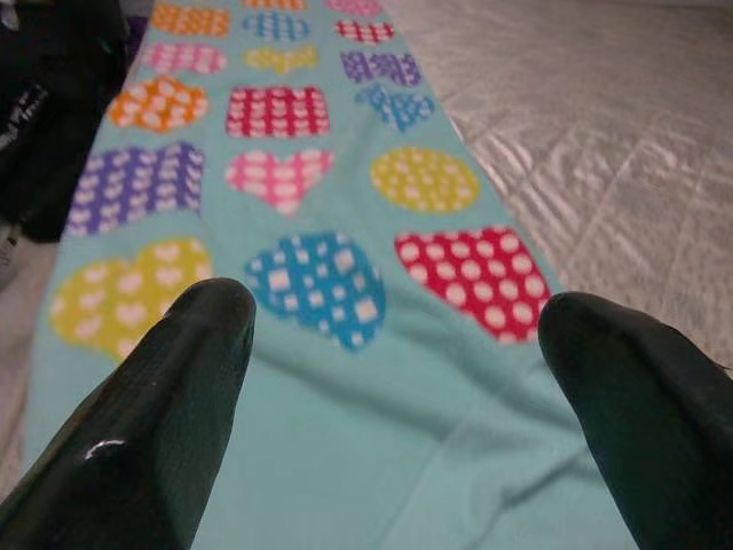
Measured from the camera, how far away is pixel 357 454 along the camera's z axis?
30.8 cm

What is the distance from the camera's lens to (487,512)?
0.288 metres

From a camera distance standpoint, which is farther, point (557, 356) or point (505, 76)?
point (505, 76)

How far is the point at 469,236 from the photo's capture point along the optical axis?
0.496 metres

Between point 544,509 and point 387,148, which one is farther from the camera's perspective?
point 387,148

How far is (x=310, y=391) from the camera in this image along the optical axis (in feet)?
1.096

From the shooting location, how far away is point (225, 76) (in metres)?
0.696

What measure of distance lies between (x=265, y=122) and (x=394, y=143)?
0.174m

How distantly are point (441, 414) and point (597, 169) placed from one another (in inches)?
19.42

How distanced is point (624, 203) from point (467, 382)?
399mm

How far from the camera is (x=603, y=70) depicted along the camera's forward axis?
0.958 meters

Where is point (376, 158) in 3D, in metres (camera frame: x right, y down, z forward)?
(0.006, -0.144, 0.584)

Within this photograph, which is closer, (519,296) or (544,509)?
(544,509)

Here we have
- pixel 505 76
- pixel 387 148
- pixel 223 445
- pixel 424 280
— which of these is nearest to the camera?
pixel 223 445

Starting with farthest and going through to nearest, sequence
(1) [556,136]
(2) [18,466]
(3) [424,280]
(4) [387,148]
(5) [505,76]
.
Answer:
1. (5) [505,76]
2. (1) [556,136]
3. (4) [387,148]
4. (3) [424,280]
5. (2) [18,466]

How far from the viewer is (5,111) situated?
0.957m

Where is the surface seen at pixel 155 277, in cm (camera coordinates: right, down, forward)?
(-17.9, 0.4, 38.3)

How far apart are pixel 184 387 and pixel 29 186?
1.105m

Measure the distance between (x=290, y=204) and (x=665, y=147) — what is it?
614 millimetres

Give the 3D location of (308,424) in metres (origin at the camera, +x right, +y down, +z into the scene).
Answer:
(-0.043, 0.104, 0.318)

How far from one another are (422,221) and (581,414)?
1.401ft

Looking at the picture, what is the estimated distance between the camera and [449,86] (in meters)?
0.796

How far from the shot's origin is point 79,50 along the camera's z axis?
90.6 cm
